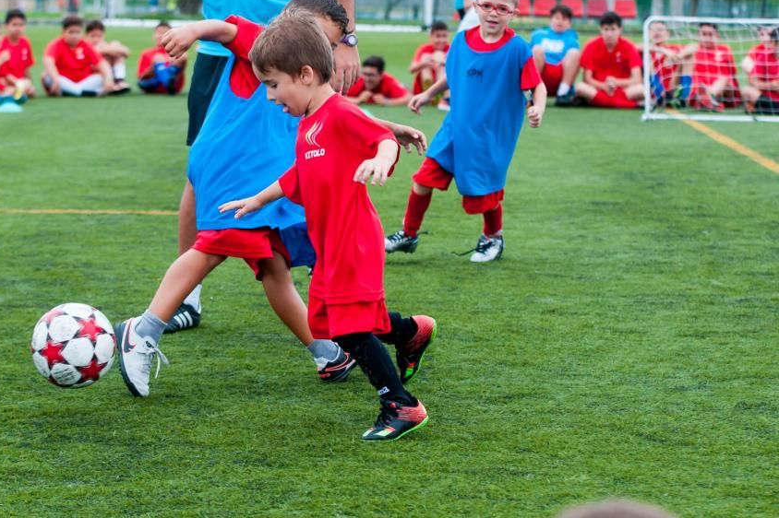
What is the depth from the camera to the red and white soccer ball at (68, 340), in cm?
406.6
